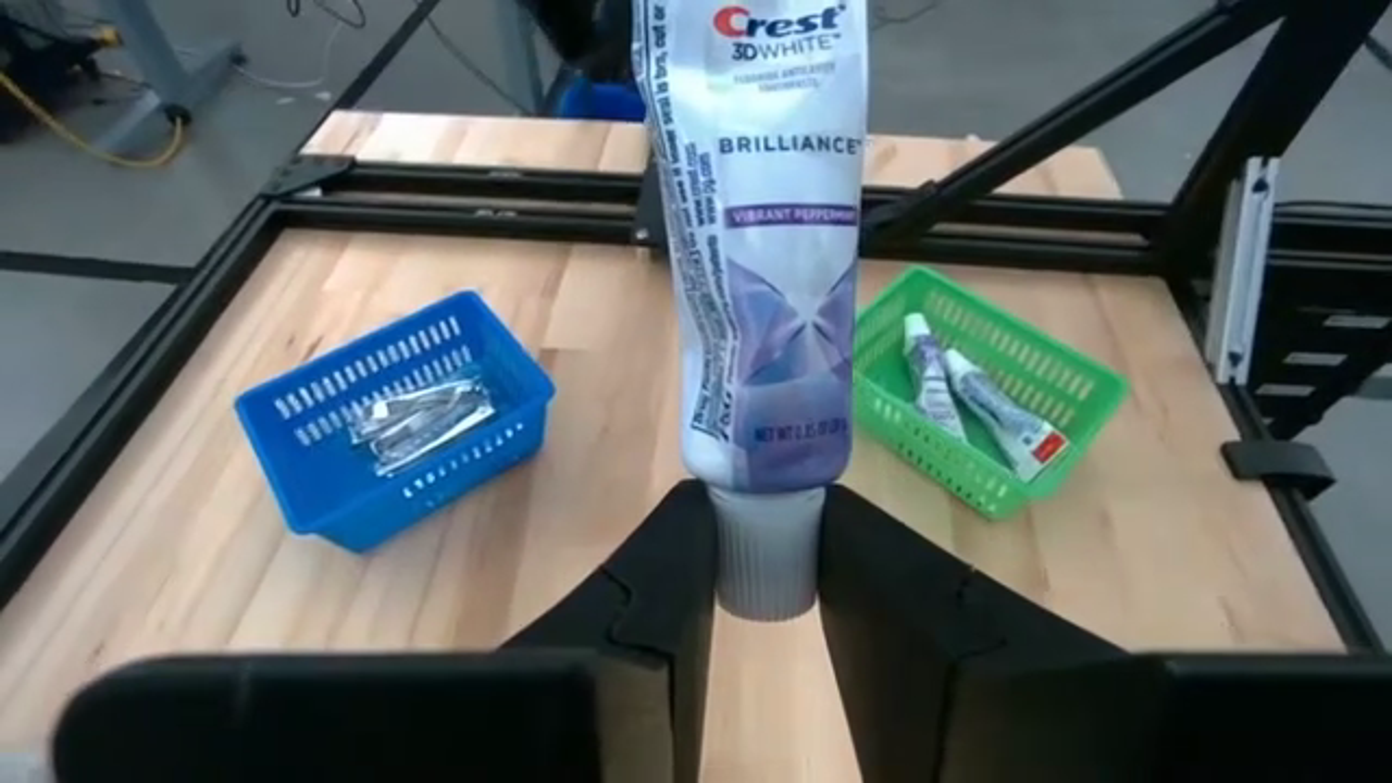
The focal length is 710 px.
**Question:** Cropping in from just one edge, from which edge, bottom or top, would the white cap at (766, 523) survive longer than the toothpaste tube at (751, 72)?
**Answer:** top

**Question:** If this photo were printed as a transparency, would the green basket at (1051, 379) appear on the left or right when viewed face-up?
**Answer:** right

